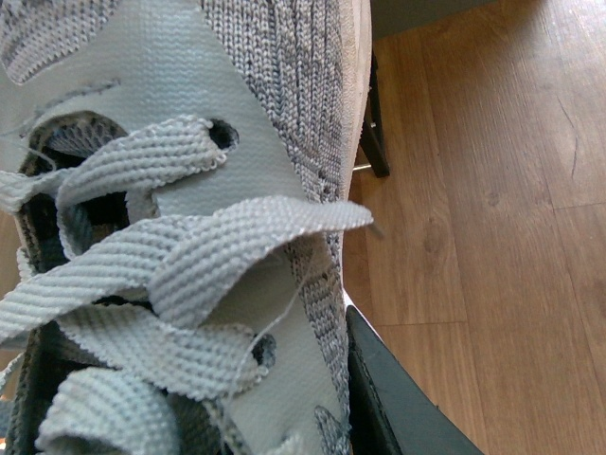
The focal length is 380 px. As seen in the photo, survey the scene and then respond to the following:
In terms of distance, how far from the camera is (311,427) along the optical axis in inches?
2.41

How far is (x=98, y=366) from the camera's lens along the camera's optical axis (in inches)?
2.37

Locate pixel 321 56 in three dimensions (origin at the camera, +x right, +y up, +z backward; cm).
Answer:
(0.4, 3.6, -7.8)

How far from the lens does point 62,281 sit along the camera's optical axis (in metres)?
0.060

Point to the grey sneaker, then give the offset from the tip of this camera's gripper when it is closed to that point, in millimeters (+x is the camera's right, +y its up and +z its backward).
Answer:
(275, 104), offset (-13, 46, 31)

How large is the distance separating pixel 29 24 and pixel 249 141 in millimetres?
47

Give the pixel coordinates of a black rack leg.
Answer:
(376,133)

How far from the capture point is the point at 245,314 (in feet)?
0.200

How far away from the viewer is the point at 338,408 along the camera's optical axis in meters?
0.069

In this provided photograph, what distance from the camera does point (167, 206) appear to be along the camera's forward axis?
6.1cm

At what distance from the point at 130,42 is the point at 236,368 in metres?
0.056

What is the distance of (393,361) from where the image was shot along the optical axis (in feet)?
0.247

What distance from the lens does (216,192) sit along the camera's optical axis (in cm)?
6.3

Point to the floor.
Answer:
(492, 190)

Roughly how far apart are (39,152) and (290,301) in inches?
2.09

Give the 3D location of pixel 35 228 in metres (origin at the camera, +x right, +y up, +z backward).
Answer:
(-0.049, 0.001, -0.069)

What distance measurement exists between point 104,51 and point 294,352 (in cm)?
6.1
